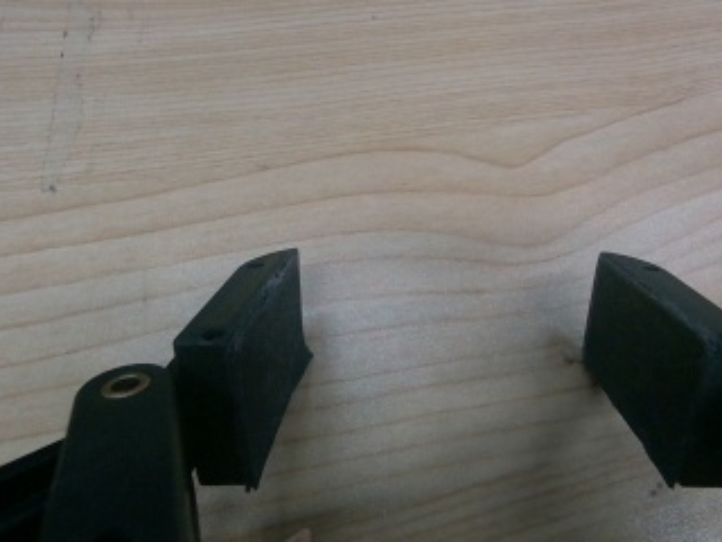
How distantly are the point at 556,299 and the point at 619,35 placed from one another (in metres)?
0.101

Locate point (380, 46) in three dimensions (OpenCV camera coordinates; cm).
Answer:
(0.6, -7.2, 15.7)

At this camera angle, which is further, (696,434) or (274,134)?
(274,134)

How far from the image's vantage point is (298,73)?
0.152 metres

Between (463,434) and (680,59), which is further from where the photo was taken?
(680,59)

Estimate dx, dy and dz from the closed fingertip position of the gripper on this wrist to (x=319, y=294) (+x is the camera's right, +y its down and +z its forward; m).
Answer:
(-0.029, -0.002, 0.004)

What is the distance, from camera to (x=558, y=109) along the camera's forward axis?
139 mm

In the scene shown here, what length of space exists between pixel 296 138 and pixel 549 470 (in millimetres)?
105

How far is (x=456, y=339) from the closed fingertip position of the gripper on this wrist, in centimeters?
0.9

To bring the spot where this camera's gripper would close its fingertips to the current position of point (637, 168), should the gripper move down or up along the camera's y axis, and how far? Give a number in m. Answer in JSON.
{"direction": "up", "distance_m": 0.036}

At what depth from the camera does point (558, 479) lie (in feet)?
0.307

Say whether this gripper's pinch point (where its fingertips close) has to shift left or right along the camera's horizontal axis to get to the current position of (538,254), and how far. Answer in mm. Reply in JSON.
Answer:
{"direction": "right", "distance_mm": 24}

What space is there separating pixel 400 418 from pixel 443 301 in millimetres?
28

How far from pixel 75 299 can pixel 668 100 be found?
0.169m

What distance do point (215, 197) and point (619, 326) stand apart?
3.93 inches

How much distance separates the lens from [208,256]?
122 millimetres

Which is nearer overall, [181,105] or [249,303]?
[249,303]

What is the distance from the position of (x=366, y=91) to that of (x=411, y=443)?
0.101 m

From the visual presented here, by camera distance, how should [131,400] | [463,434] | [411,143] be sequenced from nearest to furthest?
[131,400]
[463,434]
[411,143]

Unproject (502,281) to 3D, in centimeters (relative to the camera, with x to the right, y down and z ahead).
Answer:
(3.4, 0.2, 11.4)

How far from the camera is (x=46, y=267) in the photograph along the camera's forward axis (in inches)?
4.88

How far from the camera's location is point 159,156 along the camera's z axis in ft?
0.454

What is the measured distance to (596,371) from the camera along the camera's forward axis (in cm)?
10.3

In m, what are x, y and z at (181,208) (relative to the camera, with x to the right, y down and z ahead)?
(-0.045, -0.016, 0.129)

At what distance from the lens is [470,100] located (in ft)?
0.469

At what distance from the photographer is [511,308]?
11.1 cm

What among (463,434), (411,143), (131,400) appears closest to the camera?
(131,400)
